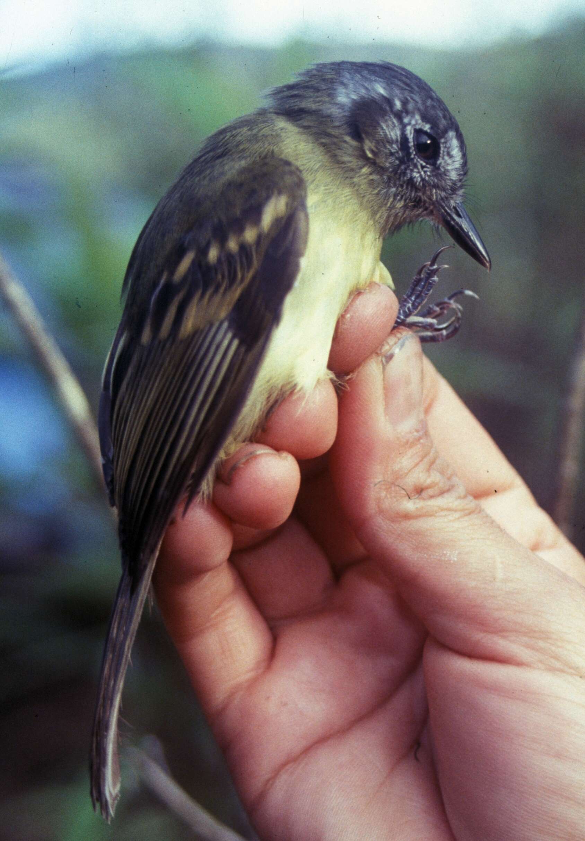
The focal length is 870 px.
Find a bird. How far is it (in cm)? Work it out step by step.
Location: (261, 303)
Edge pixels: (96, 809), (385, 61)
Span in pixels = √((385 - 96)² + (809 - 61)²) = 802 px
True span ≈ 12.2 cm
Distance = focal length × true span / span in pixels = 870 × 12.2 / 802 = 13.2 cm
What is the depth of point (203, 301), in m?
0.129
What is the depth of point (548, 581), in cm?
12.5
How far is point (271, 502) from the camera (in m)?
0.134
